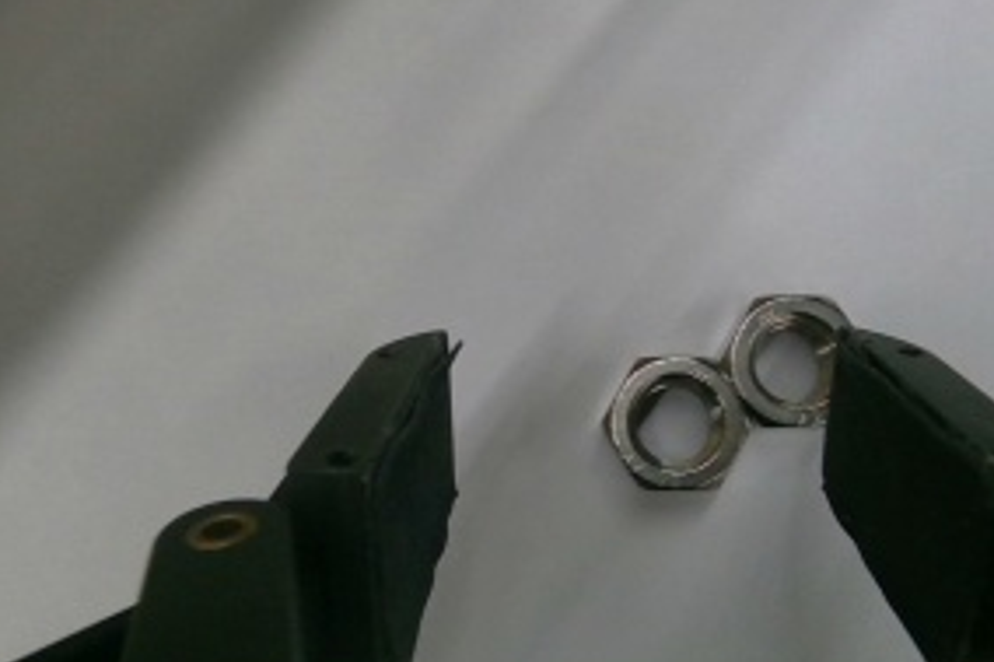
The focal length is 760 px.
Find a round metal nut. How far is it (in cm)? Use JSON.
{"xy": [659, 373], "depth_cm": 12.4}
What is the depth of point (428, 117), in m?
0.138
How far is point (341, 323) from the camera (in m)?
0.133
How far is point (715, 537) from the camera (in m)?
0.126
